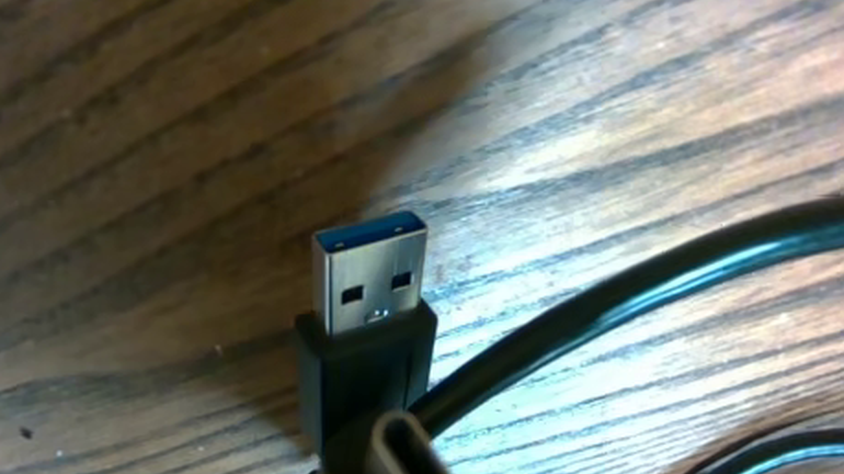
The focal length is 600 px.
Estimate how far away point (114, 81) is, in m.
0.073
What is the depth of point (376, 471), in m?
0.074
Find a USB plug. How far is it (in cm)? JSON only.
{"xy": [366, 327], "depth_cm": 8.2}
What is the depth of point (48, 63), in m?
0.071
